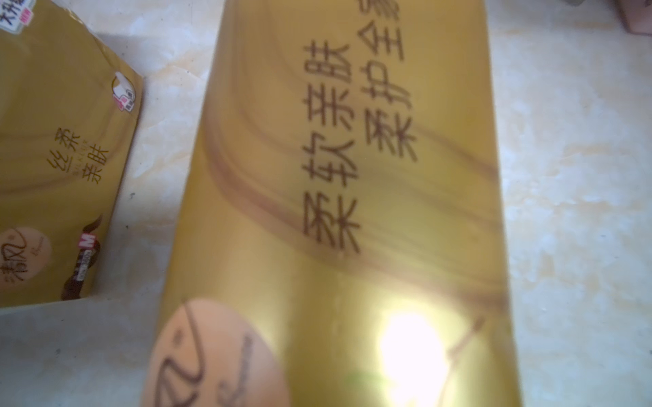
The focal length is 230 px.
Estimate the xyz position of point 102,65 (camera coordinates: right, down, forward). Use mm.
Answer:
(-148, -83, 148)

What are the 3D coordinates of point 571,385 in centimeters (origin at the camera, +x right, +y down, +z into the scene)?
(17.0, 12.1, 16.0)

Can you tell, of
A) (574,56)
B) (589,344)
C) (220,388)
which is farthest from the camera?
(574,56)

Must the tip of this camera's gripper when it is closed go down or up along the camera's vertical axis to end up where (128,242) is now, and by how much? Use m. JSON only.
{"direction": "up", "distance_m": 0.023}

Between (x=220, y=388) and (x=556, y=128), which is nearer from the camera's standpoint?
(x=220, y=388)

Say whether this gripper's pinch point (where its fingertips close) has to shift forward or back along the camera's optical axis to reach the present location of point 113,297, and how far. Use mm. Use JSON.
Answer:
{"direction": "forward", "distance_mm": 56}

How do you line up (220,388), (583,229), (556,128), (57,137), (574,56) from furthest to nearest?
1. (574,56)
2. (556,128)
3. (583,229)
4. (57,137)
5. (220,388)

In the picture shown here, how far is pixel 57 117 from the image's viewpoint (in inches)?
4.96

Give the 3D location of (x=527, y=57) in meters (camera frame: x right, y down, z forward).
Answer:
(0.200, -0.136, 0.231)

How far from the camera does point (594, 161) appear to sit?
0.677 feet

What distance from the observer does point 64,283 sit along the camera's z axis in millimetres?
130

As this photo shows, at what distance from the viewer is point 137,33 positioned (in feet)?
0.664

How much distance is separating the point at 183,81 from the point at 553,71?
1.150 feet

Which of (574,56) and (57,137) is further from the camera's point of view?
(574,56)

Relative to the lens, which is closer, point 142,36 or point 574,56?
point 142,36

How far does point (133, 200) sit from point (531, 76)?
0.365m

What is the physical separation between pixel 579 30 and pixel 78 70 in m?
0.444

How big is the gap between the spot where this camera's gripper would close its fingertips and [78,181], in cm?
16.7

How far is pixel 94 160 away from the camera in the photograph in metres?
0.146

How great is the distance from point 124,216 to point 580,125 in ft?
1.293

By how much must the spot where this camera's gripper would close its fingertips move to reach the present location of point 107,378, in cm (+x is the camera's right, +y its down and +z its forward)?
(-13.6, 5.2, 4.5)

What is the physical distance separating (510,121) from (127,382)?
346 mm

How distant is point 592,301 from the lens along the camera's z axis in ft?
0.575

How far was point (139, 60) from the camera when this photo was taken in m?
0.196

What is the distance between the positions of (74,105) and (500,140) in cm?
31.0

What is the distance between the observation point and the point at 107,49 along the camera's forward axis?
0.497 ft

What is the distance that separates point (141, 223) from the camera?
0.537 feet
